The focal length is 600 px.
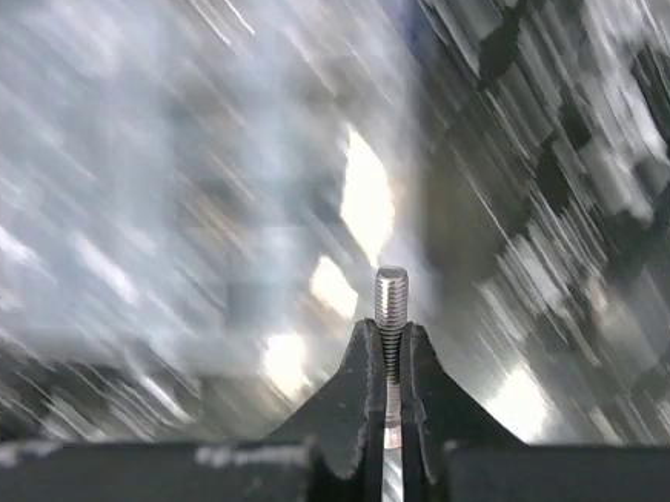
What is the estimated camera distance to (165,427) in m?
0.369

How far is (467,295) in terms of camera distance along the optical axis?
11.59 inches

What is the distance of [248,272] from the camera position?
338 mm

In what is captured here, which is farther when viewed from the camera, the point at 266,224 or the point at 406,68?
the point at 266,224

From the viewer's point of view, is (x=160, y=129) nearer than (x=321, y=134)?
No

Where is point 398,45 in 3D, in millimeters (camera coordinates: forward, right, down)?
(300, 32, -103)

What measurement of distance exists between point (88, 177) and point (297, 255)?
0.478 ft

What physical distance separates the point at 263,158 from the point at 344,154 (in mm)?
48

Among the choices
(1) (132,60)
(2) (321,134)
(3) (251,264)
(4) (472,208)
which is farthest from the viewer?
(1) (132,60)

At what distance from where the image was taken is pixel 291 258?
0.328m

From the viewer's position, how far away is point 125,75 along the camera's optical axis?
36.4cm

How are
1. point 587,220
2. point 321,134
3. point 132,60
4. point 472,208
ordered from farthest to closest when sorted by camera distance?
1. point 132,60
2. point 321,134
3. point 472,208
4. point 587,220

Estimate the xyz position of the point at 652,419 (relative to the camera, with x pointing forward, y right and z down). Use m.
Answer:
(0.264, 0.148, 0.079)

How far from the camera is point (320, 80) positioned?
0.315 m

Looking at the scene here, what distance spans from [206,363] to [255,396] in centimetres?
3.5

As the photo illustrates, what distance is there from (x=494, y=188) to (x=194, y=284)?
17.8cm

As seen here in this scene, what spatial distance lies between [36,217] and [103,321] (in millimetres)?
80

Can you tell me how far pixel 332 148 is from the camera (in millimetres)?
314

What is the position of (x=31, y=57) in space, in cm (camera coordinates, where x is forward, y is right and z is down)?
(38.9, -18.5, -11.9)

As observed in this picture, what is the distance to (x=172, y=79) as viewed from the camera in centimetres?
35.1

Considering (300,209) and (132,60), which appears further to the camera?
(132,60)

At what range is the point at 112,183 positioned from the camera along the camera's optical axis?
14.66 inches

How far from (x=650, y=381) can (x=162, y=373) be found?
0.269 m
